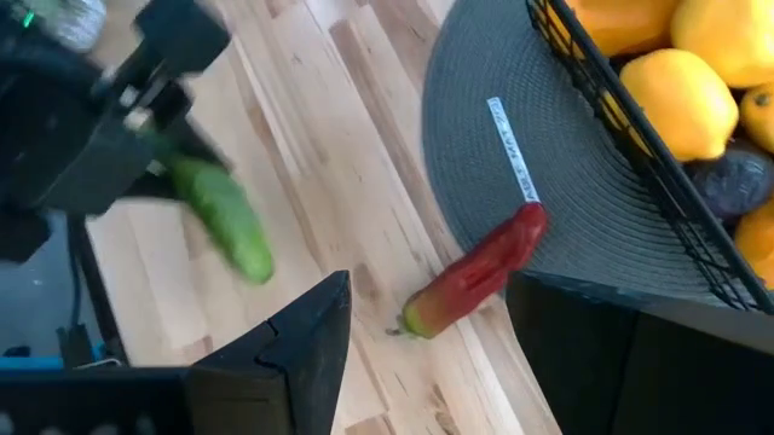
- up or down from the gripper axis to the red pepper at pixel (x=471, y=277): down
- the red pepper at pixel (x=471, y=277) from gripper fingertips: 17.6 cm
